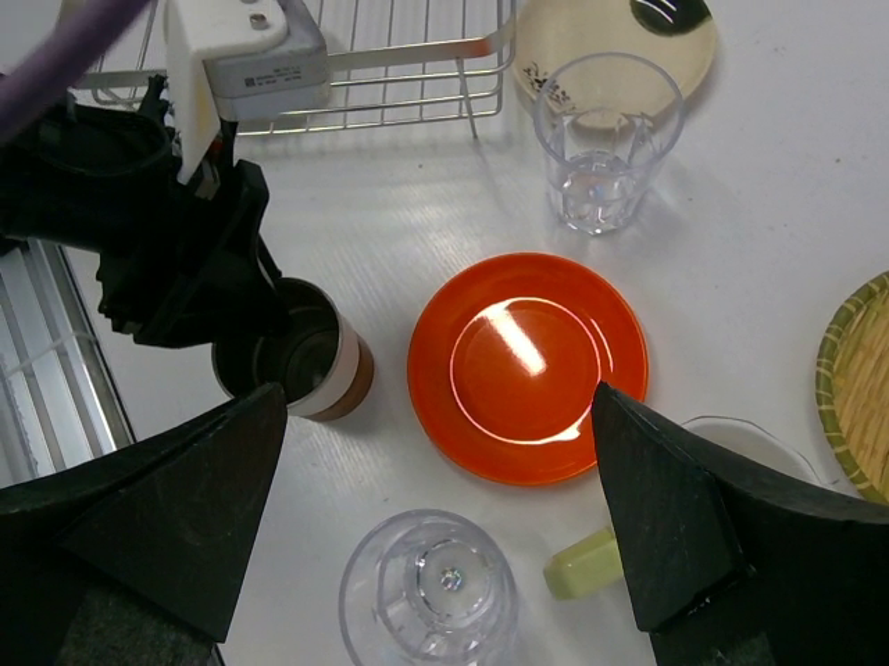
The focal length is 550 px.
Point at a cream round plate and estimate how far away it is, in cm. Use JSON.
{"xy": [560, 31], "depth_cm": 43.1}
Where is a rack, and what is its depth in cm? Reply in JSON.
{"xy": [411, 61], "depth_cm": 31.8}
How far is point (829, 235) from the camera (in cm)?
35.8
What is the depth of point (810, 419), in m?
0.326
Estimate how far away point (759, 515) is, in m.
0.066
